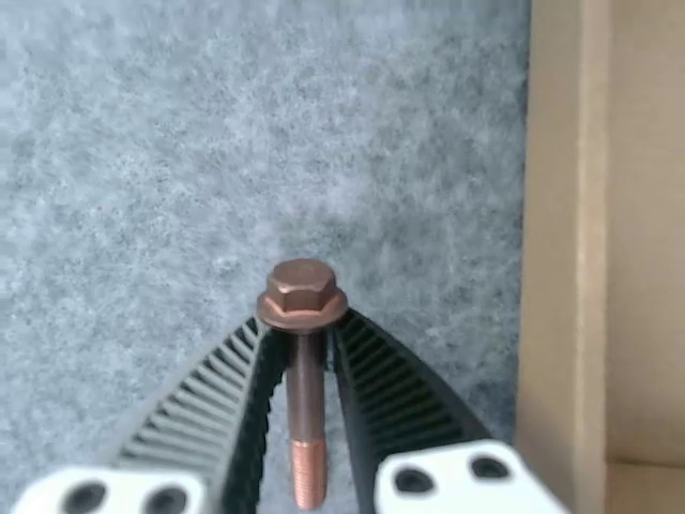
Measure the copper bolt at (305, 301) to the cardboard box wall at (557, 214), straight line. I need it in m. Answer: 0.059m
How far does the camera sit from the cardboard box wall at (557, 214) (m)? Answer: 0.107m
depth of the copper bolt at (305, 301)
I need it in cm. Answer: 10.8cm
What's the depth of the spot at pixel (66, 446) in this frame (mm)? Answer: 146mm
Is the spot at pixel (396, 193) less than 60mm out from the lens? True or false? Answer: false
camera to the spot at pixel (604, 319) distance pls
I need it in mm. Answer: 95mm
